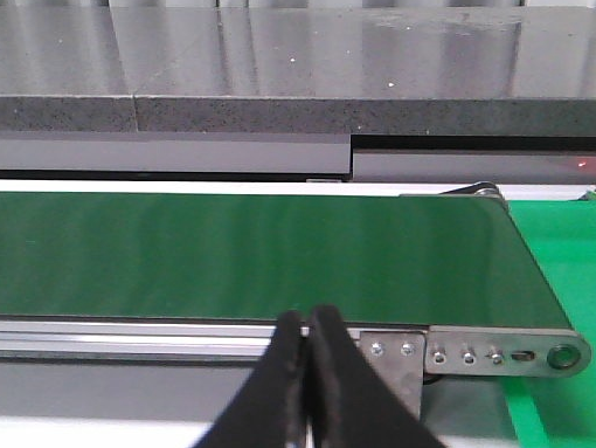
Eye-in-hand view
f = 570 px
Give me the range from the camera to the spot at (13, 85). I need it in cm. -> Approximately 61.7cm.
Find the depth of the spot at (247, 9). I need it in cm. -> Its depth is about 103.8cm.
So how far is the spot at (77, 111) from the spot at (13, 85)? I need it in cm. -> That's roughly 8.7cm.
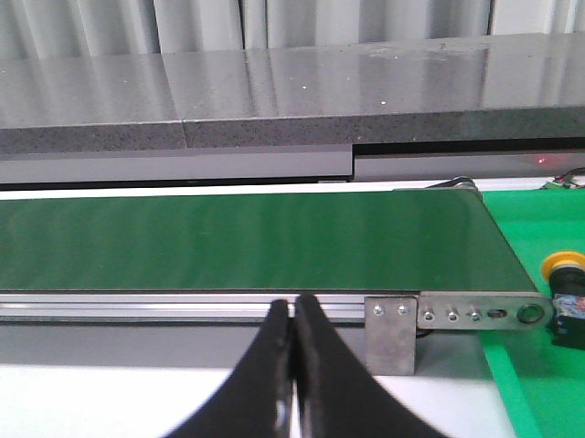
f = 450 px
Give me the range from the camera to the spot at (285, 335). I need it in cm. -> Approximately 9.2cm.
Find the depth of the spot at (493, 14). I need it in cm. -> Its depth is about 102.2cm.
So how far is the spot at (495, 327) from the spot at (493, 14)? I need it in cm. -> That's roughly 95.1cm.
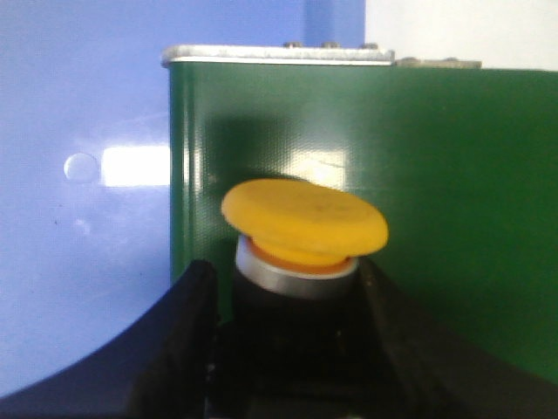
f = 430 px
Give me the range from the camera to the spot at (459, 52). I need it in cm. -> Approximately 22.2cm.
Find the depth of the spot at (337, 340). I need it in cm. -> Its depth is about 11.2cm.
So how far is the spot at (349, 304) from the spot at (88, 307)? I need it in cm. -> That's roughly 15.9cm.
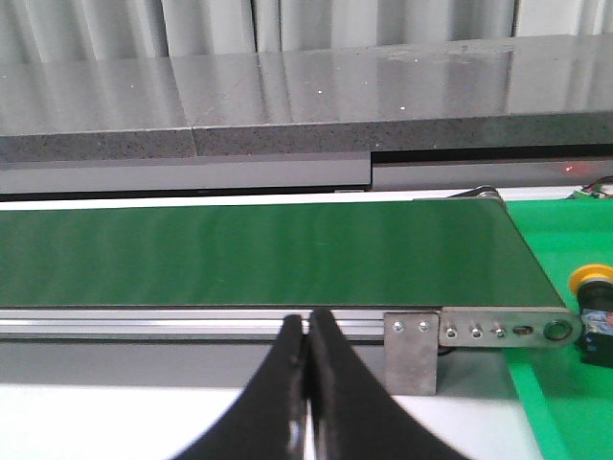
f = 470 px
Give me the range from the camera to the spot at (215, 258). I need it in cm. -> Approximately 36.1cm.
Find the depth of the spot at (382, 373). I need it in cm. -> Its depth is about 32.6cm.
So how far is the spot at (382, 373) from the spot at (176, 426)? I need it in cm. -> That's roughly 14.2cm.
